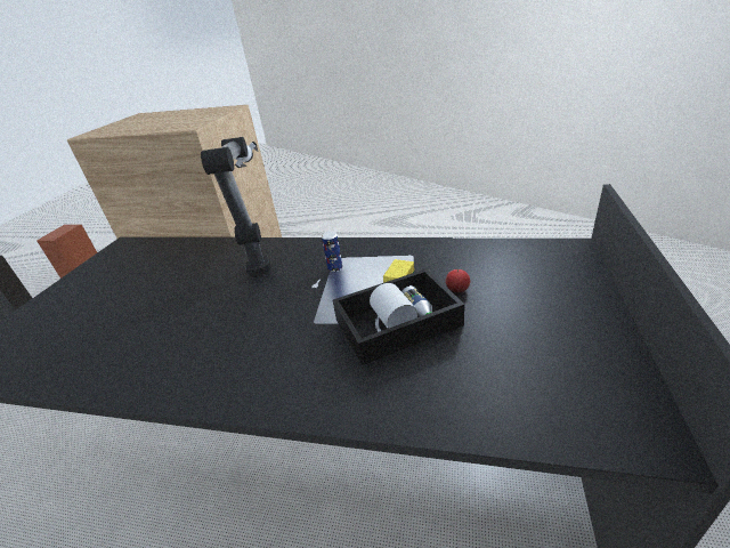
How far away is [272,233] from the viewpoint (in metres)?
2.303

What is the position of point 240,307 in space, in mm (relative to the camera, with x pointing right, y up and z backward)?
(-395, -107, -1276)

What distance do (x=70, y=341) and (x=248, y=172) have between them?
1.120m

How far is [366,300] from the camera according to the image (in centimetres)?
116.3

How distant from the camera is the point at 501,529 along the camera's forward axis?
52.75 inches

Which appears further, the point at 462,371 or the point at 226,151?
the point at 226,151

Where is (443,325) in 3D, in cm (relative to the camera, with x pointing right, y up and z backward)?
(20.5, -13.6, -105.9)

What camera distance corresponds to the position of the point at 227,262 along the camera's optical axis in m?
1.531

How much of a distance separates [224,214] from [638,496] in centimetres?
176.3

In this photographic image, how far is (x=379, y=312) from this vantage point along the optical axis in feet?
3.474

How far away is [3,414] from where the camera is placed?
2011mm

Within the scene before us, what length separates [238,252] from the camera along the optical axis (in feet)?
5.189

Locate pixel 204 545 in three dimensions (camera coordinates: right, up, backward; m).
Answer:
(-0.557, -0.942, -1.401)

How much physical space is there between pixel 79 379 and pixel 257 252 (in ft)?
2.020

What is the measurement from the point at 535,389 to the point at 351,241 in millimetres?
877

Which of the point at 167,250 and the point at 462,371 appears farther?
the point at 167,250

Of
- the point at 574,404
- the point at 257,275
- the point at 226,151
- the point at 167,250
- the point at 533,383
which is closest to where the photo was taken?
the point at 574,404

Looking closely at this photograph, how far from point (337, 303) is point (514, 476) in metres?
0.982

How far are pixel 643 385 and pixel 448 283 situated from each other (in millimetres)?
523

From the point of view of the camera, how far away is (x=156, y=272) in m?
1.525

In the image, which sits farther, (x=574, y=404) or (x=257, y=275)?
(x=257, y=275)

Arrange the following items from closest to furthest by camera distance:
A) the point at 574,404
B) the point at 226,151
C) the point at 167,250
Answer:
1. the point at 574,404
2. the point at 226,151
3. the point at 167,250

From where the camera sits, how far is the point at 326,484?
1532mm
